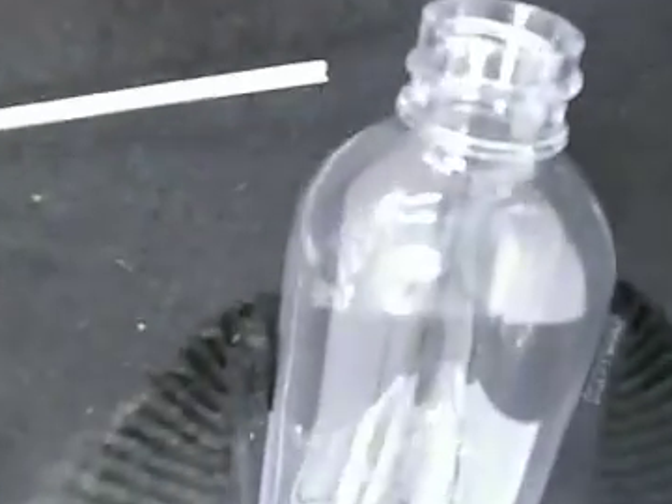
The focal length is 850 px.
Prompt: How far is the spot at pixel column 19, row 34 from me, looking through this camera? In centimetres, please. Say it as you would aloud.
Response: fifteen centimetres

Prompt: Give the depth of the spot at pixel column 247, row 394 relative to the camera. In centimetres, please. Say it as you would aloud.
Response: eleven centimetres

Prompt: how far the spot at pixel column 247, row 394 from the spot at pixel column 19, row 34
In centimetres, please. Say it as you would aloud.
Response: eight centimetres

Prompt: Estimate how far the spot at pixel column 637, row 215 lies from the spot at pixel column 288, row 75 in the physical scene. In centimetres, please. Say it as you would aloud.
Response: seven centimetres

Prompt: Quick sanity check: the spot at pixel column 51, row 185 more than 11 centimetres out from the camera? (Y/N)
Response: Y

Prompt: In this picture, how far from the camera is the spot at pixel column 288, row 75? In centimetres, please. Say it as you would aloud.
Response: fifteen centimetres

